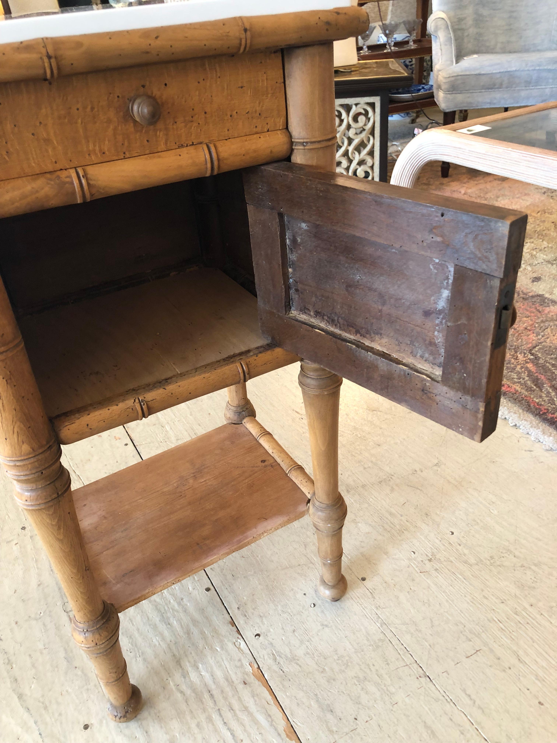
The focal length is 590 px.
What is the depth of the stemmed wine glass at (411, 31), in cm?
331.1
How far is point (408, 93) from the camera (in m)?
2.875
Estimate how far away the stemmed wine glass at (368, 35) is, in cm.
328.5
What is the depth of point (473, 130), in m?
1.332
